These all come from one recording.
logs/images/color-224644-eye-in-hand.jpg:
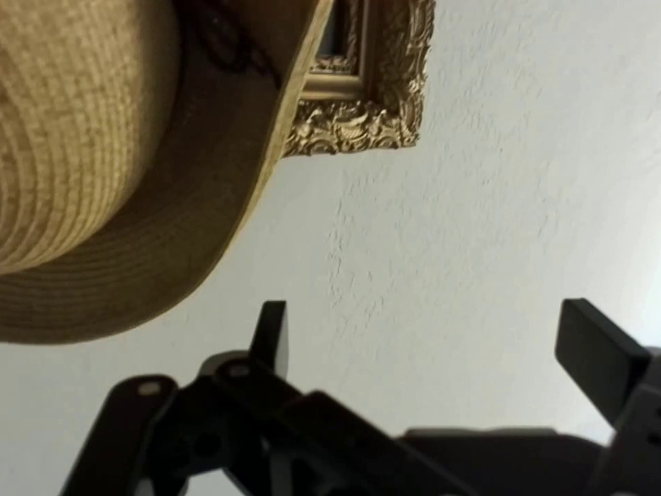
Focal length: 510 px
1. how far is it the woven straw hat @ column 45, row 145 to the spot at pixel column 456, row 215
Roughly 51.7 cm in a straight line.
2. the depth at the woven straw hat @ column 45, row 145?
It's about 13.2 cm away.
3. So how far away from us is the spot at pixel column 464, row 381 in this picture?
About 74.3 cm.
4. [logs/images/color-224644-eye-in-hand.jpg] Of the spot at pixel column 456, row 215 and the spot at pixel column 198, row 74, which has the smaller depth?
The spot at pixel column 198, row 74.
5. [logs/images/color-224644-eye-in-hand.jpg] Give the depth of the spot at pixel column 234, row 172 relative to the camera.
It's about 20.0 cm away.
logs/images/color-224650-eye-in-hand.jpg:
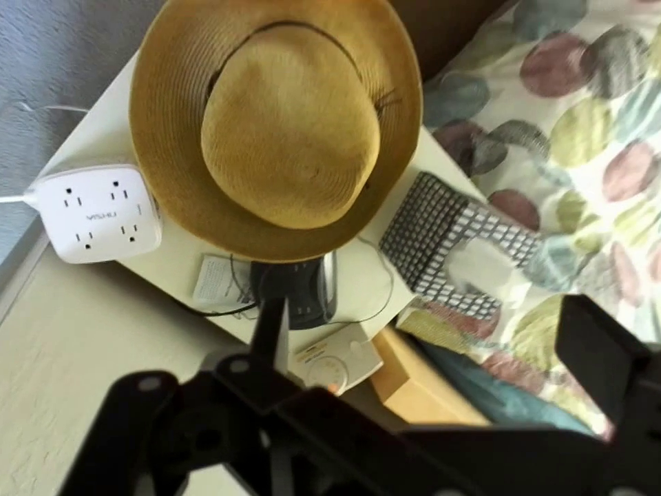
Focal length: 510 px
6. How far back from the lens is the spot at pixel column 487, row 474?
8.4 cm.
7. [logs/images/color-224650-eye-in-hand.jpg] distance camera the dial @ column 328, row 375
I'd estimate 64.9 cm.
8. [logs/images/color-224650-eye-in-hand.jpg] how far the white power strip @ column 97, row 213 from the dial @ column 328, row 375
Just about 33.5 cm.
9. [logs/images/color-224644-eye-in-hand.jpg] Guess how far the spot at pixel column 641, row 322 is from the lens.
I'd estimate 121.1 cm.
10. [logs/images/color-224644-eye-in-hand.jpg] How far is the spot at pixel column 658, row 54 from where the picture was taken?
About 80.0 cm.
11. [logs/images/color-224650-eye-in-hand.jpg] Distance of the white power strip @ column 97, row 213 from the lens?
52.7 cm, roughly.
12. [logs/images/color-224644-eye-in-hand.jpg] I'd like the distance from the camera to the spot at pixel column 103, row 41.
Depth: 13.6 cm.
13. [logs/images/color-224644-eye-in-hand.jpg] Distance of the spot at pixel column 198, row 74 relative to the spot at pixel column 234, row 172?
I'd say 4.3 cm.
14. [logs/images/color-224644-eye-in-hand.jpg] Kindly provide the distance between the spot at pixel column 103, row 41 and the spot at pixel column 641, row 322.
roughly 136.5 cm
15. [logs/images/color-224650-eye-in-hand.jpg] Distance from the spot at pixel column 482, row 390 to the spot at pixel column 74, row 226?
Roughly 63.1 cm in a straight line.
